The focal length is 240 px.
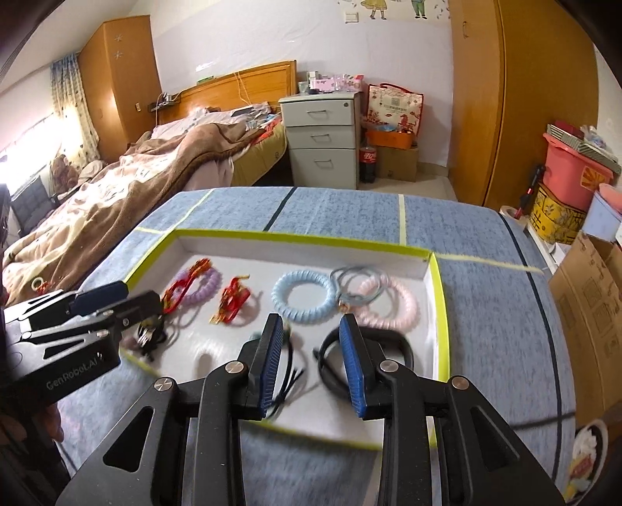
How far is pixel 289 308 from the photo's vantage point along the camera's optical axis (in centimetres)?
18.2

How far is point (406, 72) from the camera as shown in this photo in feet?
3.506

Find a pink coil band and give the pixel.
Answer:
(393, 307)

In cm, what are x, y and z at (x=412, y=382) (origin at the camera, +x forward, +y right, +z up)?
(6.7, 3.4, -4.0)

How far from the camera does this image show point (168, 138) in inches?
54.24

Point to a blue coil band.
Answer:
(301,296)

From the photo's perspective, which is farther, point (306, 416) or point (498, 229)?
point (498, 229)

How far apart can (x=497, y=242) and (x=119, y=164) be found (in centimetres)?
210.1

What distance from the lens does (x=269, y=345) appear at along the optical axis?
0.298ft

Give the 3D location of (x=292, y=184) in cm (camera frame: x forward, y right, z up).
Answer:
(146.8, -10.4, 48.8)

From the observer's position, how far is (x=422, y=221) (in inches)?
10.10

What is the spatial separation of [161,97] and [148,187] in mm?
1722

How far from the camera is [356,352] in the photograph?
85 millimetres

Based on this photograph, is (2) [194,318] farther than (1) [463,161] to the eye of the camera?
No

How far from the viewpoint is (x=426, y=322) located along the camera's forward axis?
16.5cm

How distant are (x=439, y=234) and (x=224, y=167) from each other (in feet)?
2.777

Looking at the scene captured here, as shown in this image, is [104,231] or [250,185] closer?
[104,231]

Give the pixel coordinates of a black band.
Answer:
(328, 379)

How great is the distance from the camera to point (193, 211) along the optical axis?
0.339 metres

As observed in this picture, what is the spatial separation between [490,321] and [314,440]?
16.4cm
